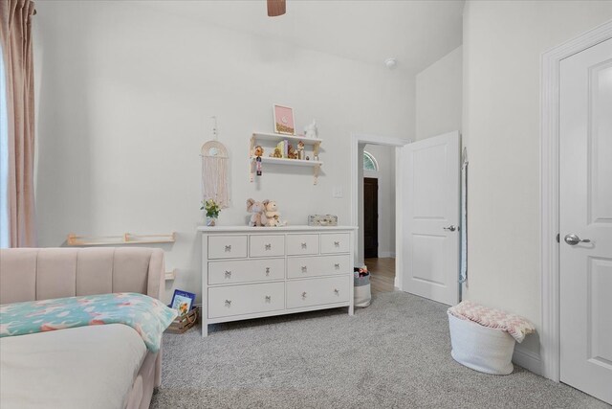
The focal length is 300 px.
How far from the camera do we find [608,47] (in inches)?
62.2

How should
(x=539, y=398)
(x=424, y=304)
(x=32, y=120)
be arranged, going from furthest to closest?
(x=424, y=304) → (x=32, y=120) → (x=539, y=398)

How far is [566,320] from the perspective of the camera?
174 centimetres

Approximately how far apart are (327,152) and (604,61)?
2275mm

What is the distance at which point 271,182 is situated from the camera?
3.15 meters

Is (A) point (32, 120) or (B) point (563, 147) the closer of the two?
(B) point (563, 147)

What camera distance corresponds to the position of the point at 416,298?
3.47 metres

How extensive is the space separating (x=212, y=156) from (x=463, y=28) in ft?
8.77

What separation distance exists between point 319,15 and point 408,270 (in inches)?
117

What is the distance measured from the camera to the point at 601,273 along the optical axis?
160cm

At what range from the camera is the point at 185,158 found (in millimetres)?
2842

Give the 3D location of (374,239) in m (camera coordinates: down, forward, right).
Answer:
(0.81, 6.79, 1.56)

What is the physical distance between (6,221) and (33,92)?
1051 mm

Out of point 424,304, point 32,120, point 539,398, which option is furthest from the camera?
point 424,304

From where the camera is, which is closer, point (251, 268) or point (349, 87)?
point (251, 268)

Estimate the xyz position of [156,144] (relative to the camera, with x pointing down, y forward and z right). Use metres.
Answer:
(-0.56, 2.75, -1.38)

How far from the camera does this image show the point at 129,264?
168 centimetres

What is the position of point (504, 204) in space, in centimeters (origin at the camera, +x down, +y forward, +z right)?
(0, 206, 137)

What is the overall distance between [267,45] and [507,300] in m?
3.16

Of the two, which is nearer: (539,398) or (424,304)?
(539,398)

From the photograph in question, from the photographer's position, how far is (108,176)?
2.62 m

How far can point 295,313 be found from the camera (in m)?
2.89

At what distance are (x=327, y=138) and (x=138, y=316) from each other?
8.81ft
